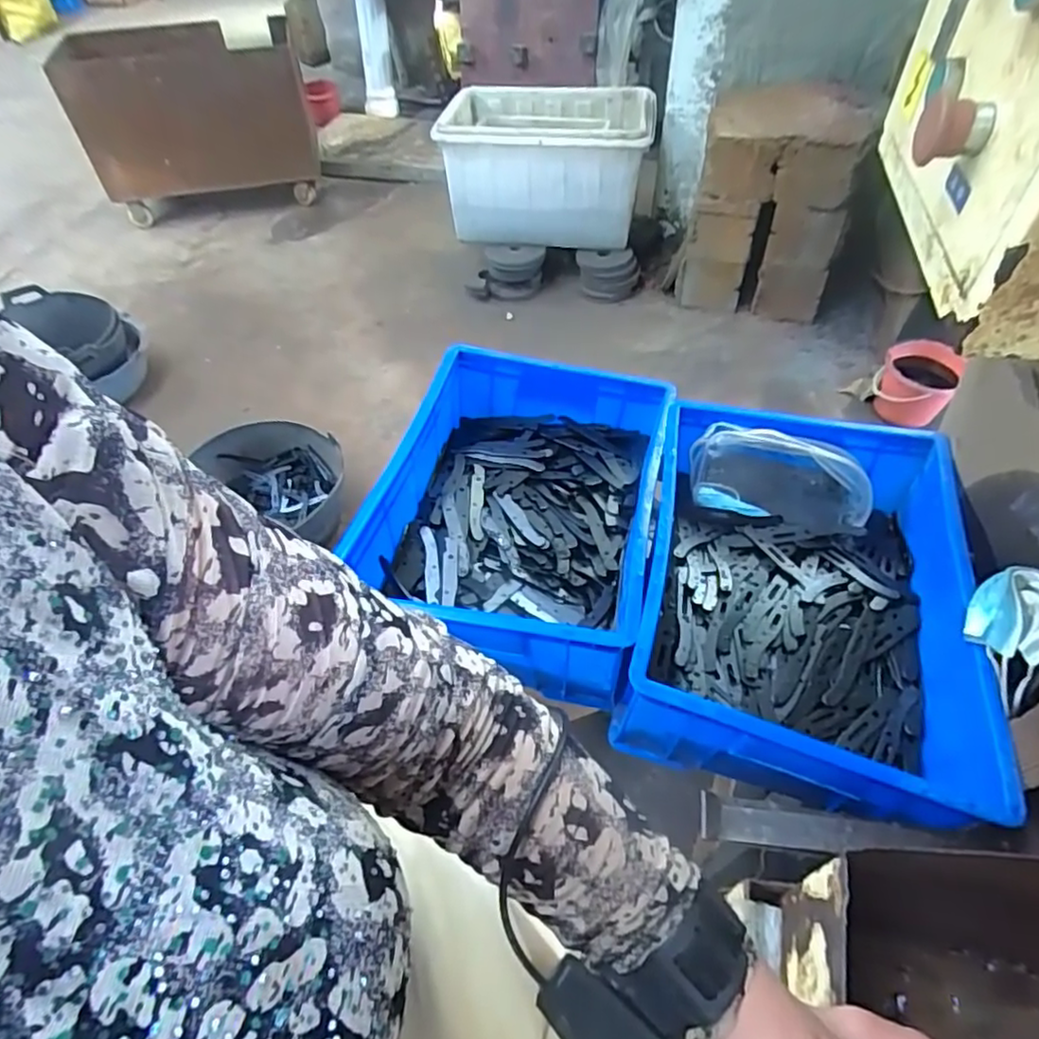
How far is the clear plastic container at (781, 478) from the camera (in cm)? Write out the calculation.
Opposite edges: (689, 457), (872, 501)
Physical size: about 22.5 cm
Size in the image = sqrt((872 - 689)^2 + (501 - 457)^2) = 188 px
Focal length: about 620 px
Distance = focal length * physical size / size in the image = 620 * 22.5 / 188 = 74.2 cm
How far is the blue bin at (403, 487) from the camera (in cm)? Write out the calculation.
Opposite edges: (600, 370), (540, 694)
Physical size: about 38.5 cm
Size in the image = sqrt((600 - 540)^2 + (694 - 370)^2) = 330 px
Distance = focal length * physical size / size in the image = 620 * 38.5 / 330 = 72.3 cm
